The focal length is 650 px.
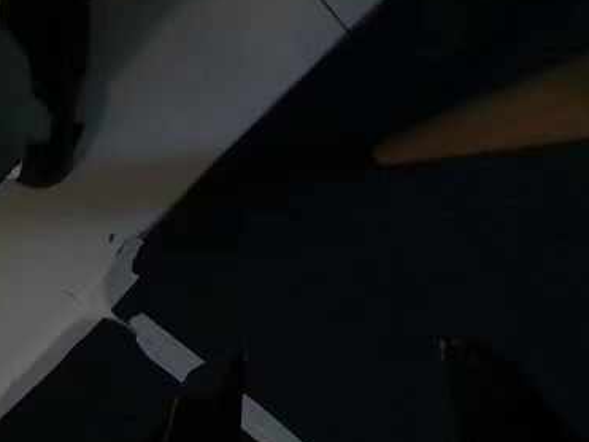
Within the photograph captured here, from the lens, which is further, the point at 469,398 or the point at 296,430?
the point at 296,430

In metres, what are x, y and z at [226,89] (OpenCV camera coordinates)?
(-0.060, -0.114, 0.569)

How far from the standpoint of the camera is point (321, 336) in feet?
1.902

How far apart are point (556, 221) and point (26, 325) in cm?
49.9

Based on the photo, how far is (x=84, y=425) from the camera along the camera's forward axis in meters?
0.587

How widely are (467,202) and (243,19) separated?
259 mm

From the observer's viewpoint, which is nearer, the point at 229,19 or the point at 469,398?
the point at 469,398

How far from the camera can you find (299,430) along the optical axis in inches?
23.32

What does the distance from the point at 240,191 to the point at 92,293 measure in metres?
0.161

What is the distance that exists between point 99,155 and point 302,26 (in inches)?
8.25

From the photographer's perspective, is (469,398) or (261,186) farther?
(261,186)

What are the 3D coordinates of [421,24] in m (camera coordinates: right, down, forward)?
(0.111, -0.171, 0.571)

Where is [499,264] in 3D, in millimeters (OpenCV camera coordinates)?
(189, 40, 593)

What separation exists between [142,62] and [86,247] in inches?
6.64

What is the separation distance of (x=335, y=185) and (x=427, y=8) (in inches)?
6.83

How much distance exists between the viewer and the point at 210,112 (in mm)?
569

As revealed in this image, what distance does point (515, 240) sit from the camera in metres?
0.597

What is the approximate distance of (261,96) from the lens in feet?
1.874

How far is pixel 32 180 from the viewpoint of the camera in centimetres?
54.2

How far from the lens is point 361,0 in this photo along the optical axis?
0.562 m

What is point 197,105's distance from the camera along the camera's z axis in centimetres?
56.8
